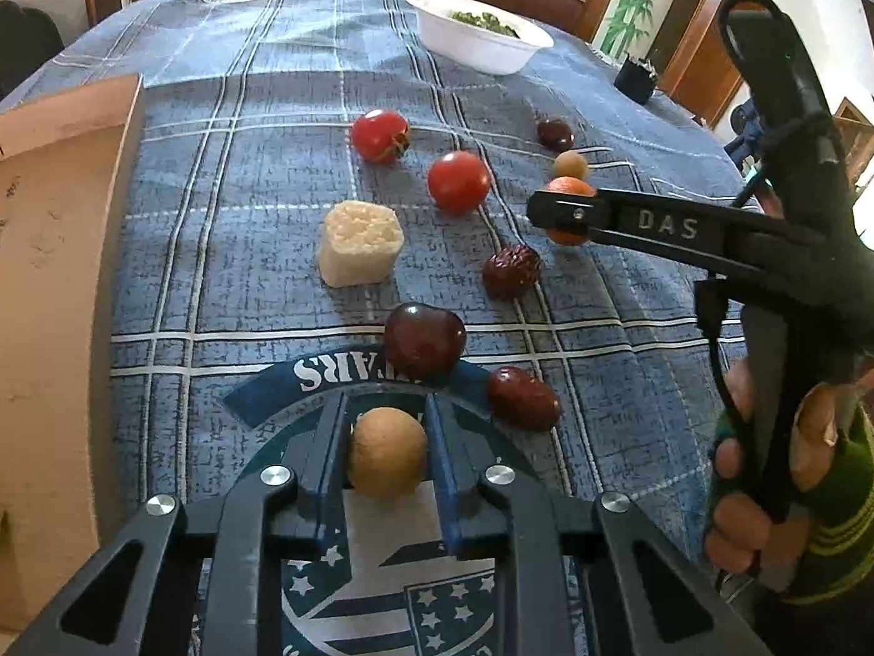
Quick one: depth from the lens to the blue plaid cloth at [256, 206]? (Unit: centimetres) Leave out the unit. 17.8
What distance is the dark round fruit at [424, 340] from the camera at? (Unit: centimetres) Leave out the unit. 13.2
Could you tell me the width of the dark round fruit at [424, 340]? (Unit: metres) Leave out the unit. 0.029
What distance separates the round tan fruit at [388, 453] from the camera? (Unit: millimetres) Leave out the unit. 105
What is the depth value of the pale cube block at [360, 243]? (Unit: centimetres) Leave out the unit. 14.4
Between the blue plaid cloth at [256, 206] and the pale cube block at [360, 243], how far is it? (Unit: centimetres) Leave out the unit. 6.9
